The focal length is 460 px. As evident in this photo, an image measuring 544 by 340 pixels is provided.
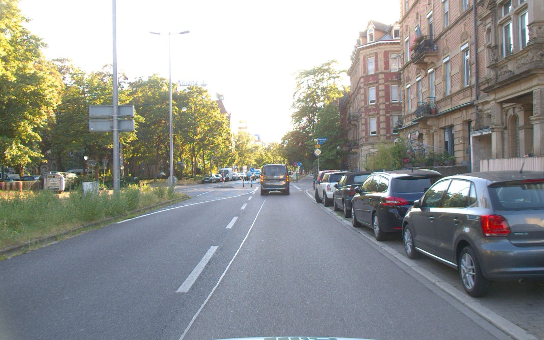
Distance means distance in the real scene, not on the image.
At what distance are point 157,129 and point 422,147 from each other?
44.8m

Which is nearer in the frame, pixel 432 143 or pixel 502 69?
pixel 502 69

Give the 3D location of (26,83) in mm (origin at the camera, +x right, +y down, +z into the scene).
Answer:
(-19076, -6061, 34865)

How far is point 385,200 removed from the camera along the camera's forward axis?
32.3ft

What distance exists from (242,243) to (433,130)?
2191 centimetres

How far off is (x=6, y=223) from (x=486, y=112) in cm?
2035

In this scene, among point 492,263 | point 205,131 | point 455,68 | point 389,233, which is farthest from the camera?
point 205,131

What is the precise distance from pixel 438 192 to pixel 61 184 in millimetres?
37124

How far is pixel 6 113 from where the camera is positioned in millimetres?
33866

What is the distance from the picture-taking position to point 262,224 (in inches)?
530

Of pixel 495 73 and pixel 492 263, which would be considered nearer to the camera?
pixel 492 263

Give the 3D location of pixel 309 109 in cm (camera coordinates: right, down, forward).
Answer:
(527, -889, 7347)

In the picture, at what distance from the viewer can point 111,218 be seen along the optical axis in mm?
14226

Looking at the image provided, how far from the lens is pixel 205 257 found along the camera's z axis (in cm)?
842

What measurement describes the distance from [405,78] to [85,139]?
30190mm

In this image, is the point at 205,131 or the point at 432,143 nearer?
the point at 432,143

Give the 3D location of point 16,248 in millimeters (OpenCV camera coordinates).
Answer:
(-4860, 1455, 8562)

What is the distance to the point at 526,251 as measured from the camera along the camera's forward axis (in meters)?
5.04

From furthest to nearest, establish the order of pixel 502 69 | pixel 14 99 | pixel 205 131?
pixel 205 131, pixel 14 99, pixel 502 69

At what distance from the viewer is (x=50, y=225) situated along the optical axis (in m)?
10.8

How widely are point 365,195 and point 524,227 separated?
660cm

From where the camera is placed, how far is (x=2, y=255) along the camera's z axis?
8085 mm

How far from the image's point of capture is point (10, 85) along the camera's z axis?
3289 cm
